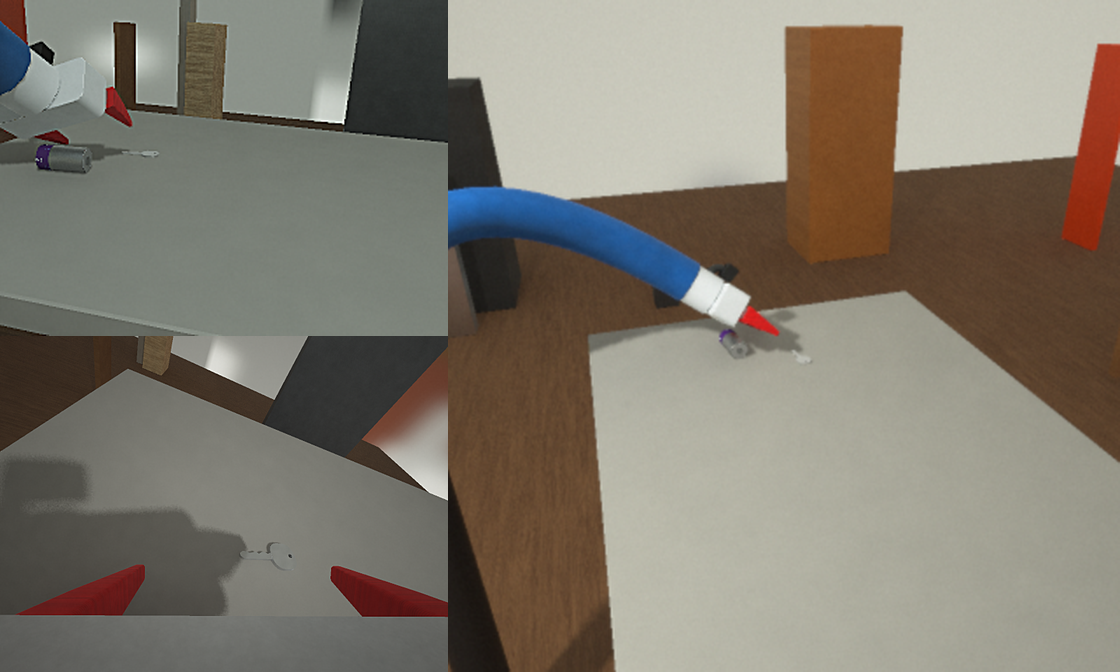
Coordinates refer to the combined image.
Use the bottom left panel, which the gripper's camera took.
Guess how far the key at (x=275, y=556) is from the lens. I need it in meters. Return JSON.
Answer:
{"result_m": 0.174}
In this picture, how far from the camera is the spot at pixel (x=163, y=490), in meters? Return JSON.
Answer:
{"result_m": 0.181}
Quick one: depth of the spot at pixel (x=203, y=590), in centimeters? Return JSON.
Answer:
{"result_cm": 13.3}
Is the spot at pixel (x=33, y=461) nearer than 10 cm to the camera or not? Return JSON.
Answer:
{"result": false}
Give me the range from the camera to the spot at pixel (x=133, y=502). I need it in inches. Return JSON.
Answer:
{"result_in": 6.3}
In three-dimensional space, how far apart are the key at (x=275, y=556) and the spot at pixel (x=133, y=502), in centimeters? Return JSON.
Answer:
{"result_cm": 12.7}
